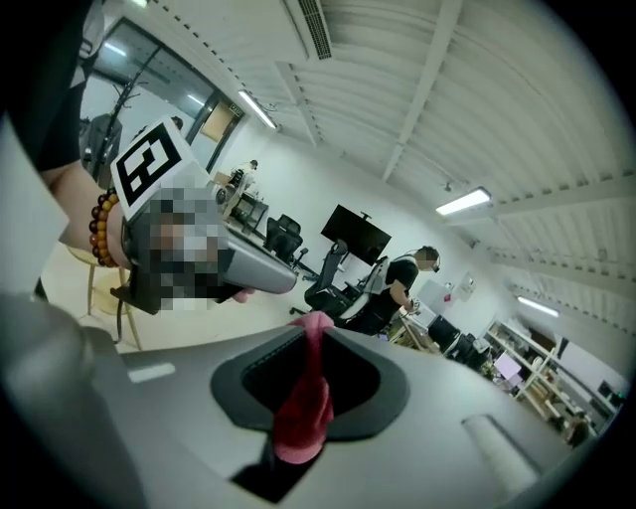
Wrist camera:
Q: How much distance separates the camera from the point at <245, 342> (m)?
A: 0.091 metres
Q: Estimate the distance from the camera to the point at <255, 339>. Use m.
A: 0.094 metres
